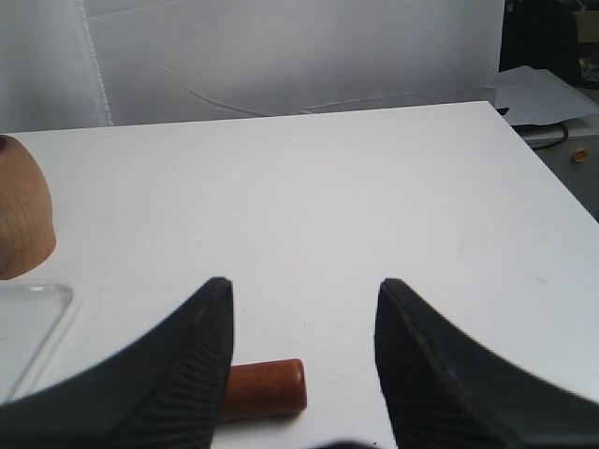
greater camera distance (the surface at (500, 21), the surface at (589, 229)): the surface at (500, 21)
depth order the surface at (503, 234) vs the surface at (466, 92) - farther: the surface at (466, 92)
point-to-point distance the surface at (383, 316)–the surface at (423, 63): 70 centimetres
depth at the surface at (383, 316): 11 centimetres
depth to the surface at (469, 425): 6 centimetres
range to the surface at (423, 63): 74 centimetres
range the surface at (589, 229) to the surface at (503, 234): 8 centimetres
